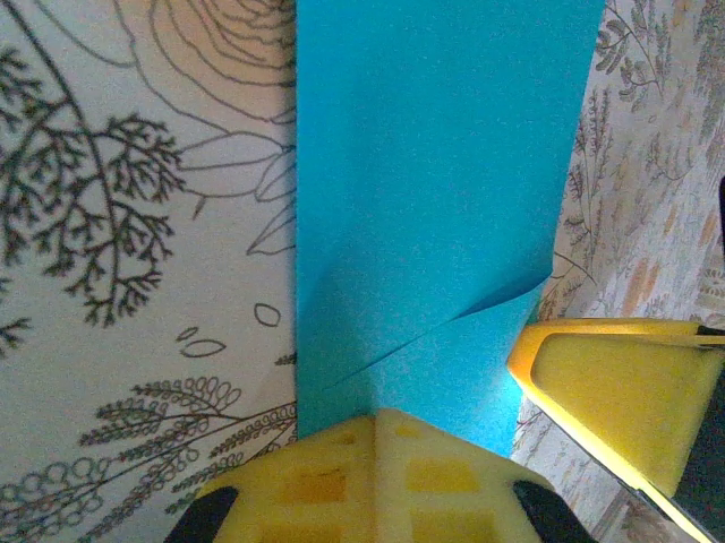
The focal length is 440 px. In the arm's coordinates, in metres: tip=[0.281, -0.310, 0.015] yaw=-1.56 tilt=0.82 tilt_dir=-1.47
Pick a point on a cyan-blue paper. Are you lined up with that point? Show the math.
Cyan-blue paper: pixel (438, 106)
Spot straight below the gripper: (371, 431)
Error right in the picture ≈ 0.017 m
Error up in the picture ≈ 0.064 m
Picture right, in the arm's axes = (cos(yaw), sin(yaw)) = (cos(-1.56), sin(-1.56)) = (0.011, -1.000)
Picture up, in the arm's axes = (-sin(yaw), cos(yaw)) = (1.000, 0.011)
Move = error right * picture right + error up * picture up = 0.017 * (0.011, -1.000) + 0.064 * (1.000, 0.011) = (0.064, -0.016) m
New position = tip + move = (0.281, -0.310) + (0.064, -0.016) = (0.345, -0.326) m
Length of the move = sqrt(0.064^2 + (-0.016)^2) = 0.066 m
Lined up (within 0.02 m)? 0.066 >= 0.02, so no
